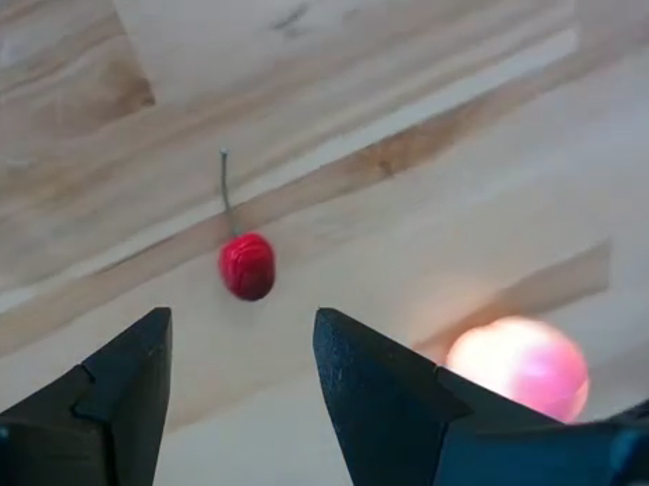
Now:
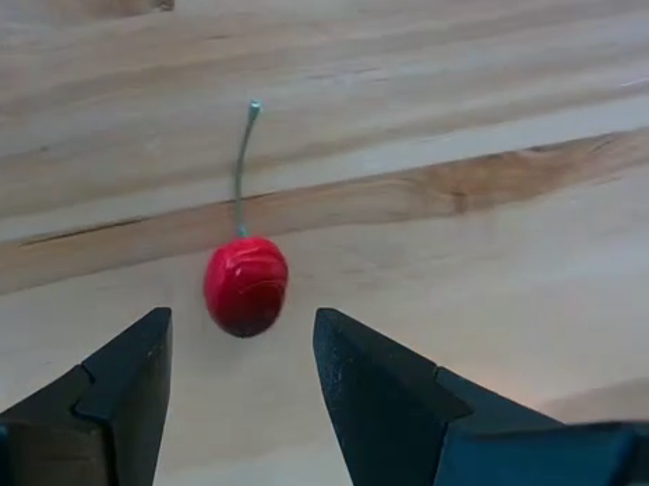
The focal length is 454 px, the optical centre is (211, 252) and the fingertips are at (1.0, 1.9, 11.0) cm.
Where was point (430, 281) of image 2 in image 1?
[379, 228]
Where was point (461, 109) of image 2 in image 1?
[369, 106]
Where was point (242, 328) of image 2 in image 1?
[250, 296]
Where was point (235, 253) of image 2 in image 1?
[235, 248]
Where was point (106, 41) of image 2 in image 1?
[117, 134]
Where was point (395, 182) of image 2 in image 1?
[335, 168]
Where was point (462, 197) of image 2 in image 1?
[388, 165]
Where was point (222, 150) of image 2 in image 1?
[211, 181]
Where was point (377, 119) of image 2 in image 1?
[311, 130]
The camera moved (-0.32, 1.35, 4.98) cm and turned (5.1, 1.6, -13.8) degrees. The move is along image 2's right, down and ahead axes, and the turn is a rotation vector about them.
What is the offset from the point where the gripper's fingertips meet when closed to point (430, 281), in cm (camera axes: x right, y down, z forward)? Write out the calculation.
Same point in image 1: (379, 228)
Lens distortion: small
Corrected for the turn = (379, 228) rotated by (-5.1, -1.6, 13.8) degrees = (361, 307)
Disparity in x = 361 − 430 = -69 px
Pixels from centre = 361 − 211 = 150 px
Depth = (focal length × move right − pixels from centre × move ahead) ÷ disparity = (454 × (-0.32) − 150 × 4.98) ÷ (-69) = (-145.28 − 747) ÷ (-69) = -892.28 ÷ (-69) = 12.9 cm
Right of the camera = (x − centre x) × depth ÷ focal length = (430 − 211) × 12.9 ÷ 454 = 6.2 cm
Down from the camera = (y − centre y) × depth ÷ focal length = (281 − 252) × 12.9 ÷ 454 = 0.8 cm
Offset = (right, down, depth) − fingertips = (6.2, 0.8, 12.9) − (1.0, 1.9, 11.0) = (5.2, -1.1, 1.9) cm
If I closed now, would that point be between the fingertips? no
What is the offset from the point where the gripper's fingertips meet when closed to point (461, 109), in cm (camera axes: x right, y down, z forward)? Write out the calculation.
Same point in image 1: (369, 106)
Lens distortion: small
Corrected for the turn = (369, 106) rotated by (-5.1, -1.6, 13.8) degrees = (376, 189)
Disparity in x = 376 − 461 = -85 px
Pixels from centre = 376 − 211 = 165 px
Depth = (focal length × move right − pixels from centre × move ahead) ÷ disparity = (454 × (-0.32) − 165 × 4.98) ÷ (-85) = (-145.28 − 821.7) ÷ (-85) = -966.98 ÷ (-85) = 11.4 cm
Right of the camera = (x − centre x) × depth ÷ focal length = (461 − 211) × 11.4 ÷ 454 = 6.3 cm
Down from the camera = (y − centre y) × depth ÷ focal length = (109 − 252) × 11.4 ÷ 454 = -3.6 cm
Offset = (right, down, depth) − fingertips = (6.3, -3.6, 11.4) − (1.0, 1.9, 11.0) = (5.3, -5.5, 0.4) cm
If I closed now, would that point be between the fingertips? no
